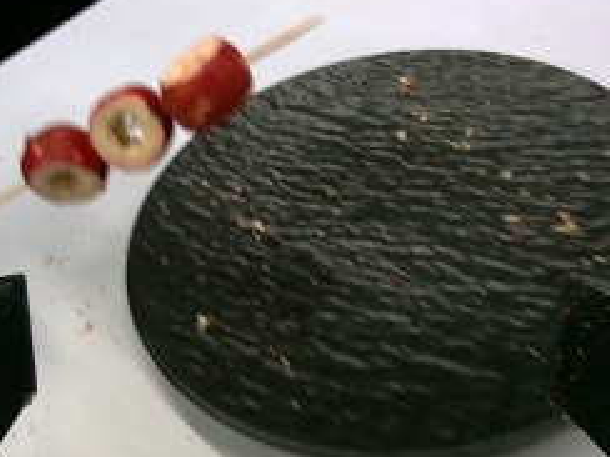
Depth of the surface at (121, 13) from the viewer? Answer in inches. A rough figure will do. Reply in plain English. -> About 19 inches from the camera.
Is the surface at (223, 206) farther from the camera than the surface at (81, 211), or is it the other way around? Reply in plain English. -> The farther one is the surface at (81, 211).
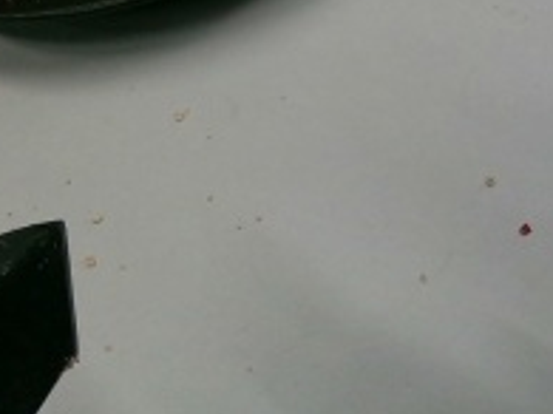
Depth of the surface at (168, 77) from the viewer? Answer in inches. A rough figure will do. Reply in plain English. -> About 8 inches from the camera.
Is the surface at (452, 117) farther from the camera than the surface at (500, 267), or is it the other way around? Reply in plain English. -> The farther one is the surface at (452, 117).
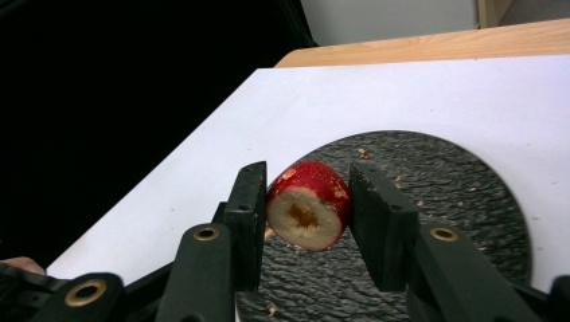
Depth of the surface at (499, 93) from the viewer? Answer in inches. A rough figure will do. Reply in plain English. -> About 10 inches from the camera.
Is the surface at (172, 287) farther from the camera than the surface at (230, 140), or is it the other way around? Reply in plain English. -> The farther one is the surface at (230, 140).
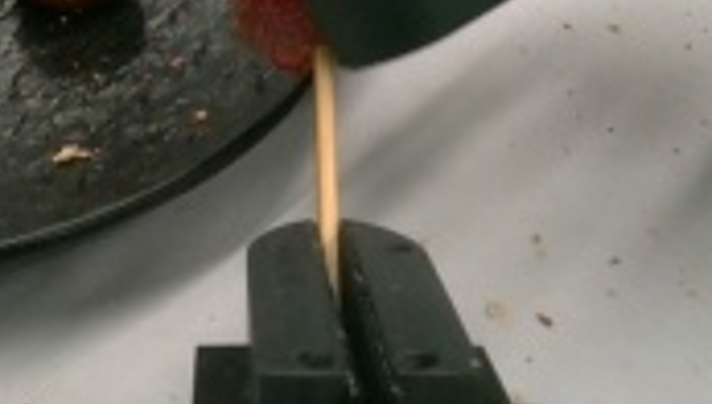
Depth of the surface at (158, 397) from the viewer? Answer in inches. A rough figure will do. Reply in plain English. -> About 6 inches from the camera.
Is the surface at (343, 373) farther from the camera than the surface at (635, 360), or is it the other way around? Reply in plain English. -> The farther one is the surface at (635, 360).
